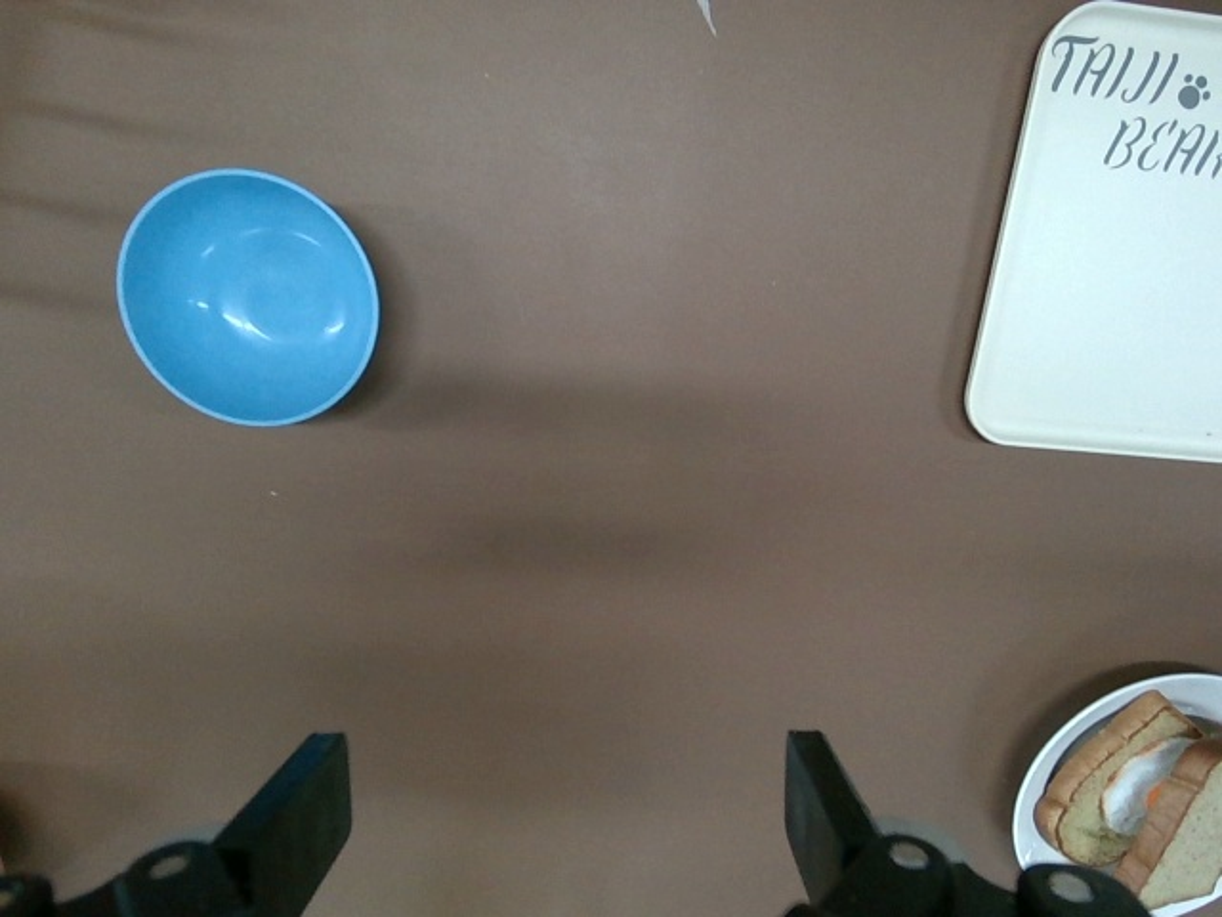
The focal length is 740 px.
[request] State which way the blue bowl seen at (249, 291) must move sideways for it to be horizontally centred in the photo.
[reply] right
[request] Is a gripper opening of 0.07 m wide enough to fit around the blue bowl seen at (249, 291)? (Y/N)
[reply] N.
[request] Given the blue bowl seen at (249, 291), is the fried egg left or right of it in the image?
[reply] right
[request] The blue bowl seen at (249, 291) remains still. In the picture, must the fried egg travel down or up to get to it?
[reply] up
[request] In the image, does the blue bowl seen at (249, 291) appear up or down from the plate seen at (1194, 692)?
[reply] up
